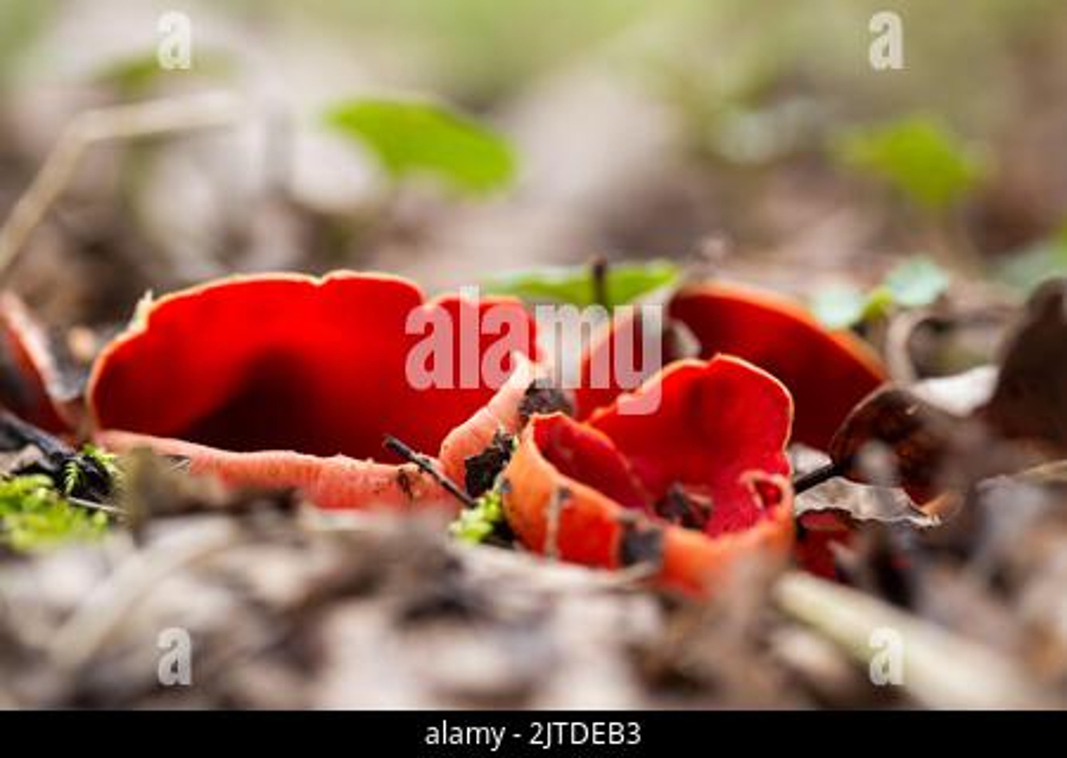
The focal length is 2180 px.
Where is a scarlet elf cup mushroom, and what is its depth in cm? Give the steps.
Position in the image: (311, 382)
Opposite edges: (88, 387), (529, 377)
Size in the image = √((529 − 88)² + (387 − 377)²) = 441 px
True size ≈ 4.3 cm
Depth = focal length × true size / size in the image = 2180 × 4.3 / 441 = 21.3 cm
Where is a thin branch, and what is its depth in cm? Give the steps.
Position in the image: (918, 650)
Opposite edges: (776, 586), (1046, 707)
Size in the image = √((1046 − 776)² + (707 − 586)²) = 296 px
True size ≈ 2.2 cm
Depth = focal length × true size / size in the image = 2180 × 2.2 / 296 = 16.2 cm
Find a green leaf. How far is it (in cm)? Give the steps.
Position in the image: (427, 143)
Opposite edges: (328, 112), (515, 171)
Size in the image = √((515 − 328)² + (171 − 112)²) = 196 px
True size ≈ 3.2 cm
Depth = focal length × true size / size in the image = 2180 × 3.2 / 196 = 35.6 cm
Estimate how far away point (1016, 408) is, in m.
0.22
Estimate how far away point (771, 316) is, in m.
0.23
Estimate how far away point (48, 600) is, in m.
0.17
